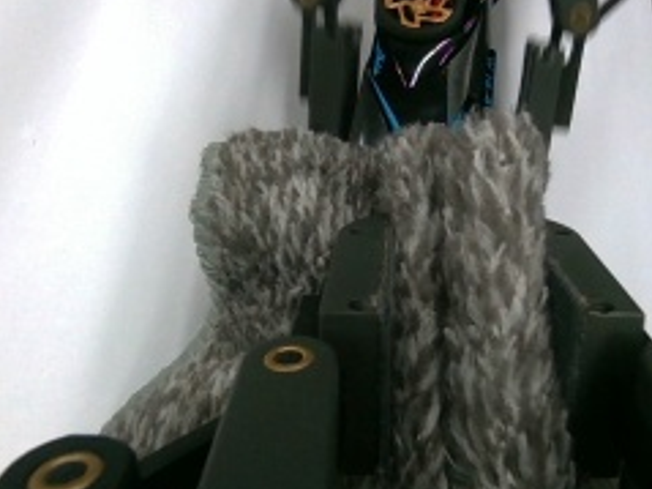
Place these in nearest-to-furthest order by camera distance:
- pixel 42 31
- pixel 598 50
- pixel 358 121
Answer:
pixel 358 121 → pixel 598 50 → pixel 42 31

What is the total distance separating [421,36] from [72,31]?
15.1 cm

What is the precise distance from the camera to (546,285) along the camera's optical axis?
86mm

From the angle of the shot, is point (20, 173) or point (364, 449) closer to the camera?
point (364, 449)

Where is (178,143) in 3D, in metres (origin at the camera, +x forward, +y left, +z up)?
(0.212, 0.050, 0.035)

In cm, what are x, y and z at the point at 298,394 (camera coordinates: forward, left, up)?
(6.6, 0.3, -1.6)

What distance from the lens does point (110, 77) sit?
0.735ft

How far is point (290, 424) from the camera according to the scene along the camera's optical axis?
0.203ft

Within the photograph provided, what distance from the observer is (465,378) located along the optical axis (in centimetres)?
8.2

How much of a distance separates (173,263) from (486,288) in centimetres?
13.4

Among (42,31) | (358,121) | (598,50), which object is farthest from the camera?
(42,31)

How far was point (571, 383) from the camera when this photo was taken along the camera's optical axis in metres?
0.078

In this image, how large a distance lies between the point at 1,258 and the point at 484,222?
0.171 metres

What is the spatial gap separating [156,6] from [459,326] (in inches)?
7.85

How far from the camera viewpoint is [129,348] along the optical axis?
0.619 feet

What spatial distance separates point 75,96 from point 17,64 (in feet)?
0.089

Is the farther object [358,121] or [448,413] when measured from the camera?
[358,121]

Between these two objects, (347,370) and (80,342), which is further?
(80,342)

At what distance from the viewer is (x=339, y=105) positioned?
0.164m

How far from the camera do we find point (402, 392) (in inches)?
3.44

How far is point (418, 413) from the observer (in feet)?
0.282

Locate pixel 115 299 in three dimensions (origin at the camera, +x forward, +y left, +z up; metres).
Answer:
(0.195, 0.064, -0.017)

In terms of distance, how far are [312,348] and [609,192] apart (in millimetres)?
157
